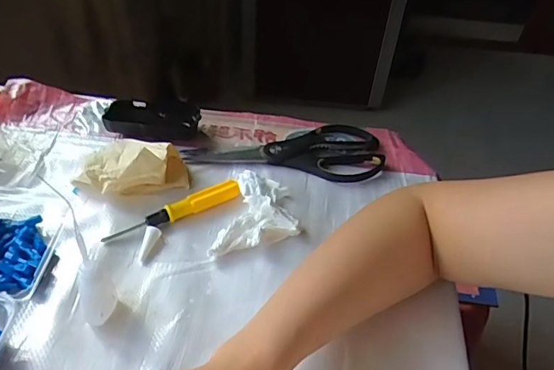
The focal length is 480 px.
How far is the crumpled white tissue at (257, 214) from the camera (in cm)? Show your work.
Opposite edges: (218, 232), (301, 232)
Physical size across the line of sight ≈ 8.0 cm
Apparent size = 301 - 218 = 83 px
Distance from the camera = focal length · physical size / apparent size = 480 · 8.0 / 83 = 46.3 cm
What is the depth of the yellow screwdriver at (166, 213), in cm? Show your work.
Opposite edges: (100, 240), (239, 186)
Physical size across the line of sight ≈ 14.6 cm
Apparent size = √((239 - 100)² + (240 - 186)²) = 149 px
Distance from the camera = focal length · physical size / apparent size = 480 · 14.6 / 149 = 47.0 cm
